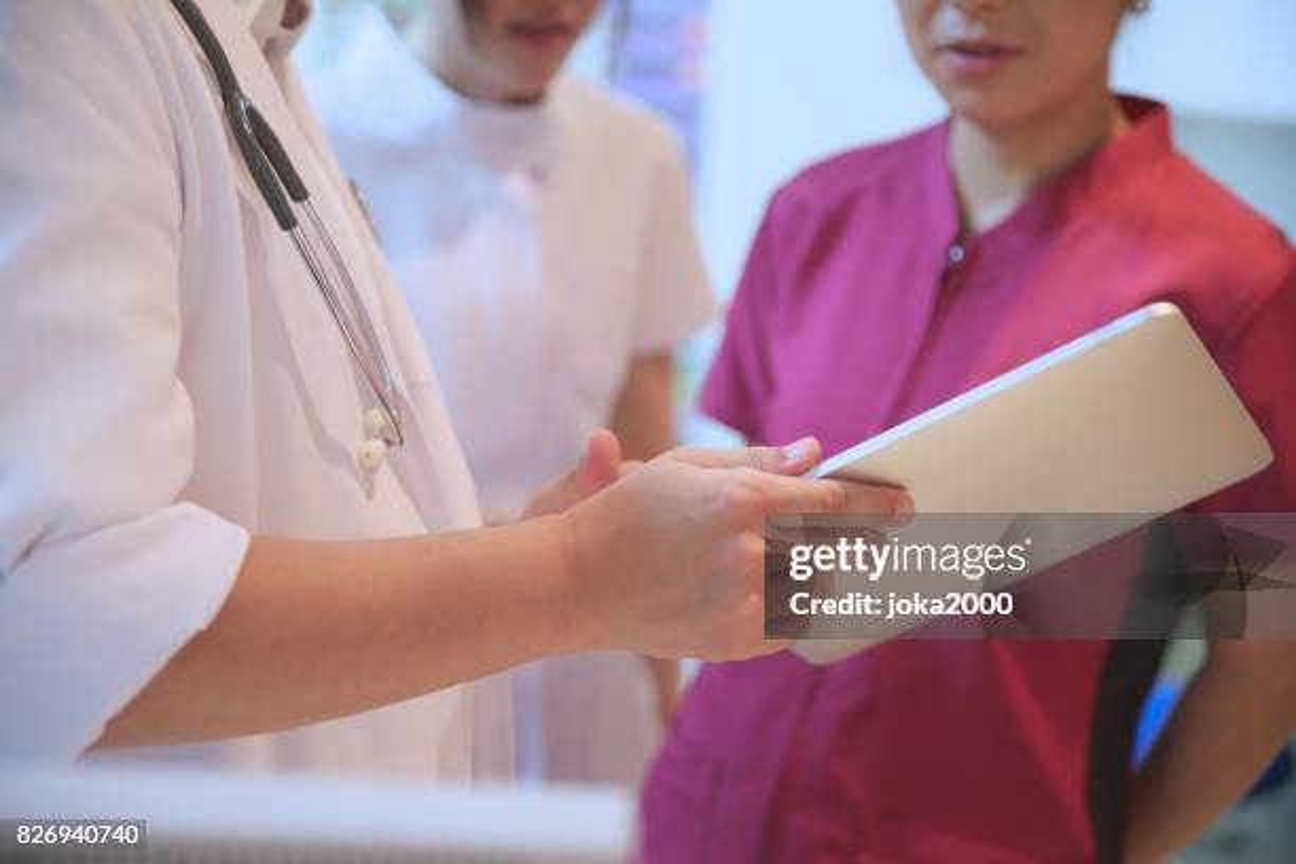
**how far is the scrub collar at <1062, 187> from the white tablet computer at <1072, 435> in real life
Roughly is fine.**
Best guess: 25 centimetres.

